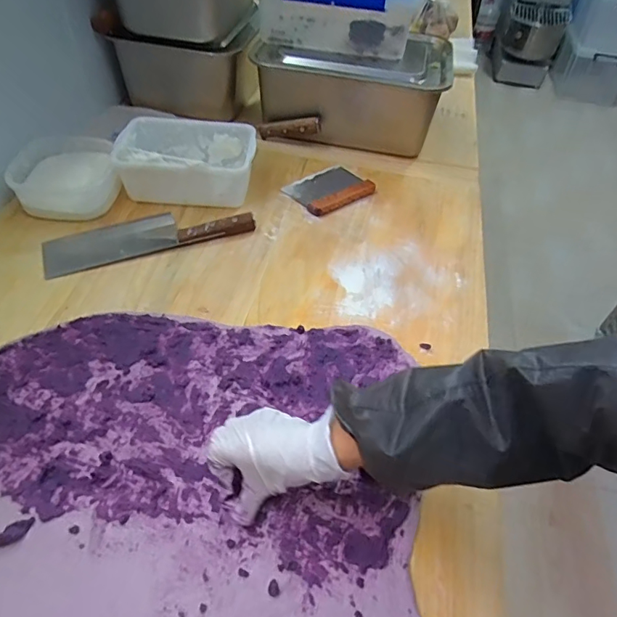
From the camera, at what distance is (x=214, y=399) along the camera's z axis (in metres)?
0.56

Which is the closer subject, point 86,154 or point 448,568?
point 448,568

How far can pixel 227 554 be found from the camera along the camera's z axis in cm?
45.9

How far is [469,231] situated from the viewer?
2.728ft

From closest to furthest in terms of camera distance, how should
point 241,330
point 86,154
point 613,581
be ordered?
1. point 241,330
2. point 86,154
3. point 613,581

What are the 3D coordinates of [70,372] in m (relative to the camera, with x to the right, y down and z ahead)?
(-0.292, 0.079, 0.584)

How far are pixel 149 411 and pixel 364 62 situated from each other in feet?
2.50

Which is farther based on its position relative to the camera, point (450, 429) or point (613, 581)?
point (613, 581)

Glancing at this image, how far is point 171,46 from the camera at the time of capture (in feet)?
3.08

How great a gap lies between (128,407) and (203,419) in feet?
0.30

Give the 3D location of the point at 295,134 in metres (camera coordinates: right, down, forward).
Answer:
(-0.027, -0.353, 0.966)

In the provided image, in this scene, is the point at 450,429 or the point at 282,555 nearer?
the point at 450,429

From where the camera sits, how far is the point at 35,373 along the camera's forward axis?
22.81 inches

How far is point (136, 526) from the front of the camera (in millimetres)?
473

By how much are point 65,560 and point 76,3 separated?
957 millimetres

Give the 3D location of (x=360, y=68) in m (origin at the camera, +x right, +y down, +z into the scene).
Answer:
(0.099, -0.456, 0.906)

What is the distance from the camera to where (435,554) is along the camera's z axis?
48.1 centimetres

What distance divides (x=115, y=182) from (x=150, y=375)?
1.251ft

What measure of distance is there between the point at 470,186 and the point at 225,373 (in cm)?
62.3

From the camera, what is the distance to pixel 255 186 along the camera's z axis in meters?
0.87

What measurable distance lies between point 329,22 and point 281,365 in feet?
2.51

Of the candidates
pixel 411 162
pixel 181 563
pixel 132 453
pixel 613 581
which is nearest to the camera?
pixel 181 563

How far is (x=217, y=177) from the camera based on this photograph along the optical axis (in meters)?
0.77
